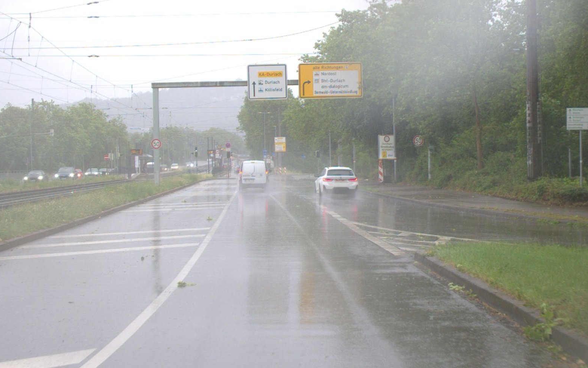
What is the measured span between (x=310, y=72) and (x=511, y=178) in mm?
21309

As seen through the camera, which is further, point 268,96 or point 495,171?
point 268,96

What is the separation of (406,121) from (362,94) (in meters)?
3.83

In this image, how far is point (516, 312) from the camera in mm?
13027

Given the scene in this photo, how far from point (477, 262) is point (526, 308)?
4.35 m

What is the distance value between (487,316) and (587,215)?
2388 centimetres

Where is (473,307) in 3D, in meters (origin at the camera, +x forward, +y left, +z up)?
(13.71, -1.91, -1.31)

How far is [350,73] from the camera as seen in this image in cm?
7390

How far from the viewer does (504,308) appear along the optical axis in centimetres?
1381

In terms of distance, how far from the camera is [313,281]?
2920 inches

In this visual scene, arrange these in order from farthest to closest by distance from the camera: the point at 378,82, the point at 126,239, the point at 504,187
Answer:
the point at 378,82 > the point at 504,187 > the point at 126,239

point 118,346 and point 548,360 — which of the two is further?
point 118,346

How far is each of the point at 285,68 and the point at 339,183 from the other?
16577 mm

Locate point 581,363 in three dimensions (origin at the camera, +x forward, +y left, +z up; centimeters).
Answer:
(991, -220, -137)

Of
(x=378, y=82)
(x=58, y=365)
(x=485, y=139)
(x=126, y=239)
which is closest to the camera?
(x=58, y=365)

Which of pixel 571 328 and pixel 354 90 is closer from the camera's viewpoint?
pixel 571 328

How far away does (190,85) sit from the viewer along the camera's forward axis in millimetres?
73854

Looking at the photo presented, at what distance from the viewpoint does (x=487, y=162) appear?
63.5 m

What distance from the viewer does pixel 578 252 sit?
2016 cm

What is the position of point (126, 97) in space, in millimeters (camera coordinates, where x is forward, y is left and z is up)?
(73574, 9568, 4865)

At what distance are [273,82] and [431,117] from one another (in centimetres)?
936

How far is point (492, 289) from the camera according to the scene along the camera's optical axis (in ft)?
48.4

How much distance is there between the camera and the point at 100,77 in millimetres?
73088
